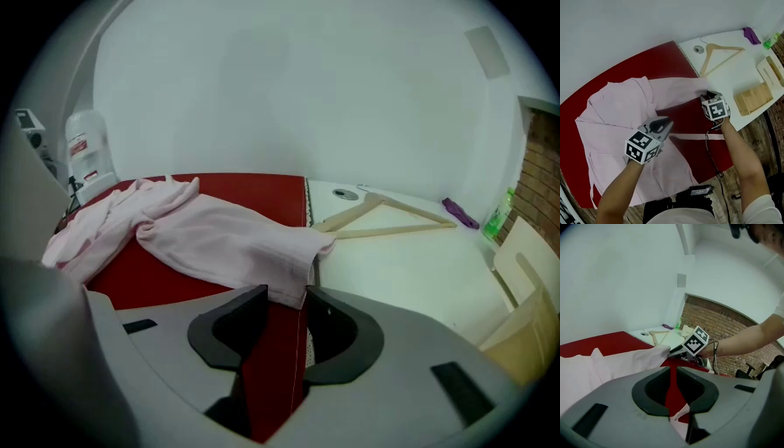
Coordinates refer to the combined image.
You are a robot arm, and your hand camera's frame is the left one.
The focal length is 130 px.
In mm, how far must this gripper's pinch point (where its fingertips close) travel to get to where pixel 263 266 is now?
21

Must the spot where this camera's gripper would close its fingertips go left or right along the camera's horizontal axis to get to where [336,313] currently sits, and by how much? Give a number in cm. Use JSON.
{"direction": "right", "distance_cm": 3.5}

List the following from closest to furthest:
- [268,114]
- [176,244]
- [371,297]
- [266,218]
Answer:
[371,297] < [176,244] < [266,218] < [268,114]

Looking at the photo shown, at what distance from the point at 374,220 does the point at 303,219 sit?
0.130m

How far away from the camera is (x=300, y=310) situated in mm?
99

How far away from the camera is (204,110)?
326 mm

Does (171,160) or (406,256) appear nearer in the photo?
(406,256)

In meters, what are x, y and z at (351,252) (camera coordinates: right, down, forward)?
(0.080, 0.037, 0.149)

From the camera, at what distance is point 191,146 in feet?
1.316

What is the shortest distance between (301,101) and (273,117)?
0.316 ft

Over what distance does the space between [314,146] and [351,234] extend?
1.040 feet

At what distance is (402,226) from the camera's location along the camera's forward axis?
0.190 meters

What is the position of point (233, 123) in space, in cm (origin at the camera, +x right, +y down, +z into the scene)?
(-17.0, -32.2, 35.1)

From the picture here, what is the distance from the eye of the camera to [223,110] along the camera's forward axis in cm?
32.9

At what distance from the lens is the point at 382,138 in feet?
1.032

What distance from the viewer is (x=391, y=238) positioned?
0.560 ft

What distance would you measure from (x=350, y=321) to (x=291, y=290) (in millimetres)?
63

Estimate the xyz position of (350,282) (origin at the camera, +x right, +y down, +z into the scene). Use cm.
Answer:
(6.5, 6.0, 11.7)

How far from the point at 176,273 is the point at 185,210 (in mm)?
113

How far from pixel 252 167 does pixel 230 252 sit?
373 mm

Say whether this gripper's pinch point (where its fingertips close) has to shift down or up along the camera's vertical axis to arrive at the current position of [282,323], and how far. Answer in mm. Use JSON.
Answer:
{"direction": "down", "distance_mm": 26}

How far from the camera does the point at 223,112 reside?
33.3 centimetres

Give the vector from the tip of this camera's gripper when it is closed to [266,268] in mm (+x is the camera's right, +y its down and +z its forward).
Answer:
(-11, -11, 9)

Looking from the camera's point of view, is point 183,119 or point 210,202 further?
point 183,119

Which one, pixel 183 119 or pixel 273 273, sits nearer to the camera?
pixel 273 273

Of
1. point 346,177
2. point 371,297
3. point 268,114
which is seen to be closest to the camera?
point 371,297

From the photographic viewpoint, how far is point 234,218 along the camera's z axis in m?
0.164
